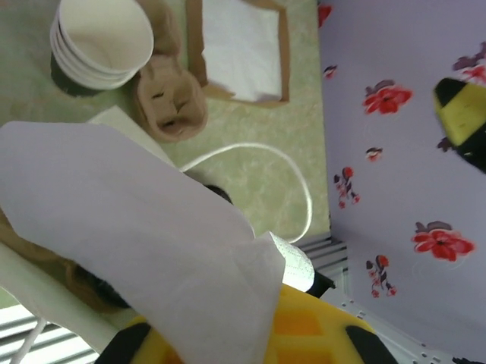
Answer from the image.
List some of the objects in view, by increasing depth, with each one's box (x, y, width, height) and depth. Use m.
1. white napkin: [0, 121, 285, 243], 0.069 m
2. white napkin: [270, 233, 45, 59], 0.113 m
3. white paper cup: [58, 0, 95, 75], 0.351 m

